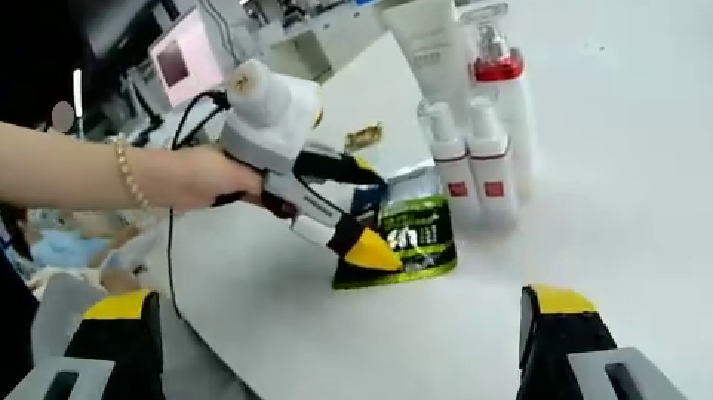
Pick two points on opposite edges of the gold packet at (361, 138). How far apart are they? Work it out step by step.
Physical span ≈ 6.7 cm
Opposite edges: (344, 145), (383, 130)
Span in the image = sqrt((383 - 344)^2 + (145 - 130)^2) = 42 px
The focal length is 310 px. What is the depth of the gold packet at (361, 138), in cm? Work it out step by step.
Distance = focal length * physical span / span in the image = 310 * 6.7 / 42 = 49.5 cm
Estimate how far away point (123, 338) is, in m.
0.063
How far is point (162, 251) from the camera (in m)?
0.518
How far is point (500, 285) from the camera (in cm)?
19.8
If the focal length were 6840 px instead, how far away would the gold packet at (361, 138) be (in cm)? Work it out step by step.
Distance = focal length * physical span / span in the image = 6840 * 6.7 / 42 = 1091.1 cm
